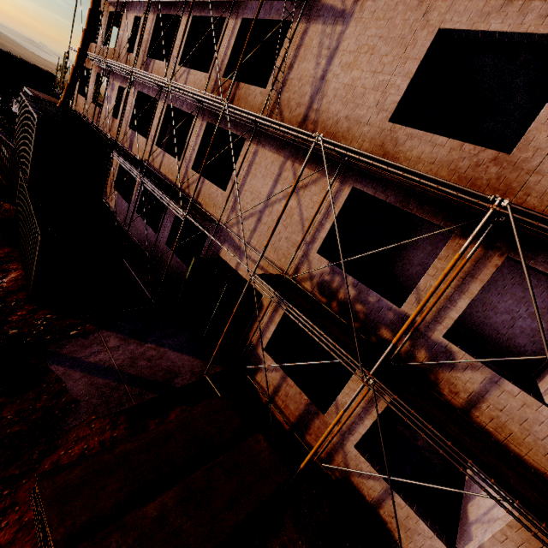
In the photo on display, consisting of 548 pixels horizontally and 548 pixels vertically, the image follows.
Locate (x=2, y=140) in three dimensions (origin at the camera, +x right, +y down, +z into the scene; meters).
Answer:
(-14.26, -7.01, 14.42)

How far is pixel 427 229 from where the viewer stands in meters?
13.7

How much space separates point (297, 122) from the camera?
9.11 m

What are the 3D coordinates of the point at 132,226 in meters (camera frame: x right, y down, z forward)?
(-8.57, -2.87, 16.56)

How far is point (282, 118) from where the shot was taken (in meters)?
9.50

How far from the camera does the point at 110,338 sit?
29.7ft

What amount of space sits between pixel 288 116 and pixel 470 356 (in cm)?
878

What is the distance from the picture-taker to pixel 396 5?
7.21m

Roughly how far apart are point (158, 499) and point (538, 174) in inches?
376

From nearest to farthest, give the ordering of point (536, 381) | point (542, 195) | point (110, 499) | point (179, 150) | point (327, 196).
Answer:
point (110, 499) → point (542, 195) → point (327, 196) → point (536, 381) → point (179, 150)

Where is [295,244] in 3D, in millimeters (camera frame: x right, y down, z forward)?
(722, -976, 9055)

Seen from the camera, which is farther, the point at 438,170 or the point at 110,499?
the point at 438,170

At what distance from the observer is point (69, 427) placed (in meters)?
6.43

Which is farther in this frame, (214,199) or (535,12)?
(214,199)

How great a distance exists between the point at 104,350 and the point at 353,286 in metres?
7.86

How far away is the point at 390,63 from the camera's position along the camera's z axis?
728 cm

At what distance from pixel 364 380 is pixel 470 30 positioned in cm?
819

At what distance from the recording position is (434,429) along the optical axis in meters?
4.97

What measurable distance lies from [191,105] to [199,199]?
467 cm

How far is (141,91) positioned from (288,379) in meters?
17.9

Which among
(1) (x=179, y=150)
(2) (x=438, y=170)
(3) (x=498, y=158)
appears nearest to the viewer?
(3) (x=498, y=158)

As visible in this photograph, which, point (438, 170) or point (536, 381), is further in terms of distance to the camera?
point (536, 381)

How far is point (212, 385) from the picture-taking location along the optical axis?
29.1 feet
